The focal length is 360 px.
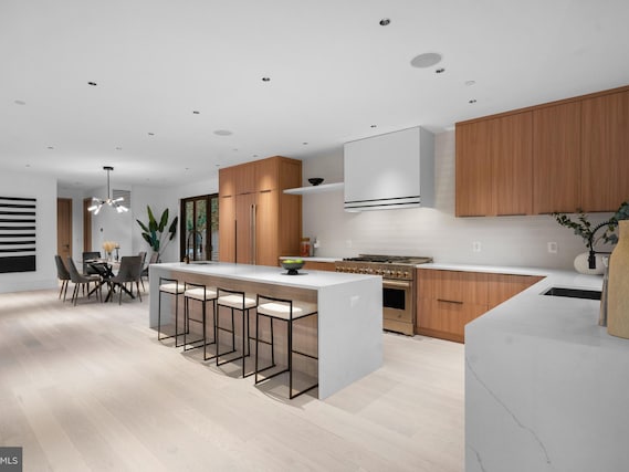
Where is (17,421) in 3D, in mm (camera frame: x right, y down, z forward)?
(-2016, 1258, 2342)

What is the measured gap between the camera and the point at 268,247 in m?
6.17

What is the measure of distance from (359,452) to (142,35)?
3.00 meters

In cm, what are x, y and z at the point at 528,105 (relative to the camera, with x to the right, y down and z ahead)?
(222, -136, 382)

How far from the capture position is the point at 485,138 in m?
4.19

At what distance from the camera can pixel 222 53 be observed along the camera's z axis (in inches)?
105

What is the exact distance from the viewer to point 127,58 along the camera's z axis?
2.68m

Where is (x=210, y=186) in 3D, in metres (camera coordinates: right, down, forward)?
(-2.58, -1.23, 8.76)

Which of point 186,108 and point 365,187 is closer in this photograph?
point 186,108

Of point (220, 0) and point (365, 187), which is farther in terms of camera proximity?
point (365, 187)

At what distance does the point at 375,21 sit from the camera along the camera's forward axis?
2315mm

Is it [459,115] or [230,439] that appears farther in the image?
[459,115]

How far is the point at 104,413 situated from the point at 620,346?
292 cm

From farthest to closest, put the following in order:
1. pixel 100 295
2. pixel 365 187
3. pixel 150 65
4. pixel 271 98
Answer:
1. pixel 100 295
2. pixel 365 187
3. pixel 271 98
4. pixel 150 65

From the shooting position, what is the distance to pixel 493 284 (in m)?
3.83

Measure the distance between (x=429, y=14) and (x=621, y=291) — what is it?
1.90m

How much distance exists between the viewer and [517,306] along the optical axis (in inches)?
68.2

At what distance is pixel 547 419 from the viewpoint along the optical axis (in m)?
1.23

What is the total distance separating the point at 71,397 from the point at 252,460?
5.59 feet

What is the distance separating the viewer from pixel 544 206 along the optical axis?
3.80 meters

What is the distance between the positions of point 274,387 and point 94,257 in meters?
7.34

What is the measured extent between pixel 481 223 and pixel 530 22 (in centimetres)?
255

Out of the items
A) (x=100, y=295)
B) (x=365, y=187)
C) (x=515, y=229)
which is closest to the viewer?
(x=515, y=229)
